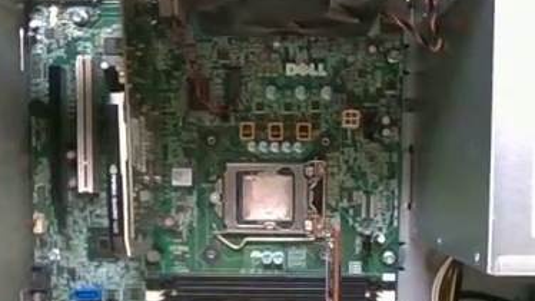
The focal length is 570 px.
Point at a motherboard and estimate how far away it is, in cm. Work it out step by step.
Location: (196, 161)
Opposite edges: (33, 183), (400, 189)
Span in the image = sqrt((400 - 33)**2 + (189 - 183)**2) = 367 px
Real span ~ 24.4 cm
Depth = focal length * real span / span in the image = 570 * 24.4 / 367 = 37.9 cm
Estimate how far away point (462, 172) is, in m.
0.270
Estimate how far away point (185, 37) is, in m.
0.369
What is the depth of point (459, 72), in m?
0.276
